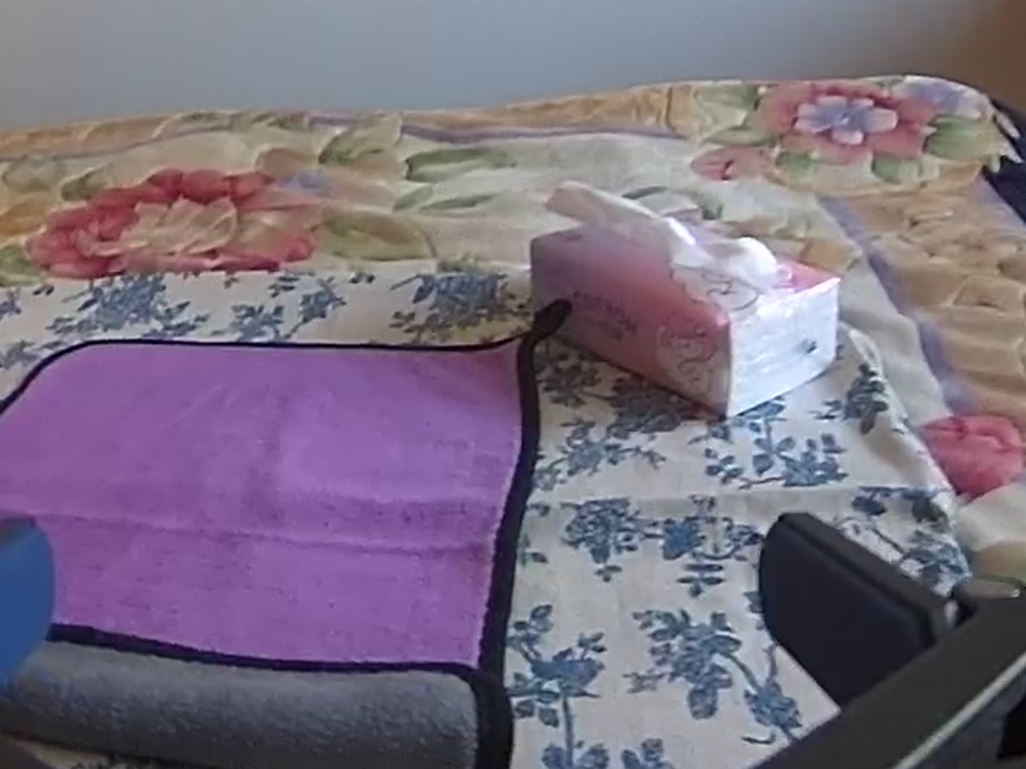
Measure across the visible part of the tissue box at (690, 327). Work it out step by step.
Actual size ≈ 17.4 cm
Edge pixels: (536, 300), (836, 353)
Apparent size = sqrt((836 - 536)^2 + (353 - 300)^2) = 305 px
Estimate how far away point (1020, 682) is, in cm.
7.1
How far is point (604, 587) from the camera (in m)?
0.406
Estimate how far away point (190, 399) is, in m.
0.565
